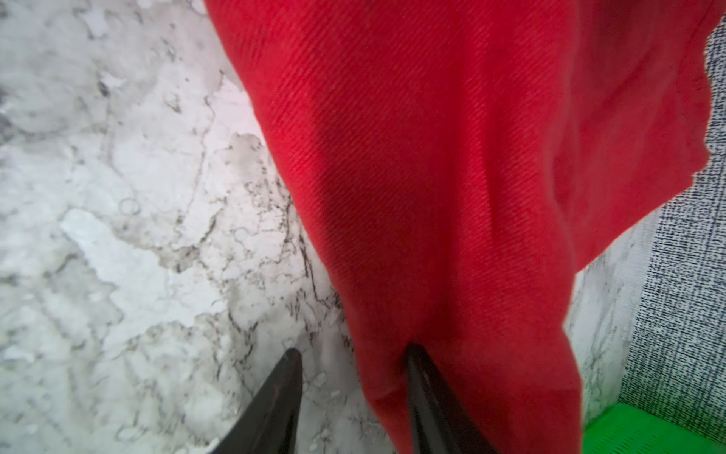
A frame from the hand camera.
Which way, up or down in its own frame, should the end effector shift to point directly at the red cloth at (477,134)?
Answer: Move the gripper up.
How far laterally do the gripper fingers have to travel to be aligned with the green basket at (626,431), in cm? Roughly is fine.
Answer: That's 32 cm to the right.
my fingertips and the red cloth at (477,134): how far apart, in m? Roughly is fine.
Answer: 0.09 m away.
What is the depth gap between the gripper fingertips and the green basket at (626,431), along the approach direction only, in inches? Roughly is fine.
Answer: Around 4 in forward.
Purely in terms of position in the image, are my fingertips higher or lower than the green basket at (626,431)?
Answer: In the image, the fingertips appear higher than the green basket at (626,431).
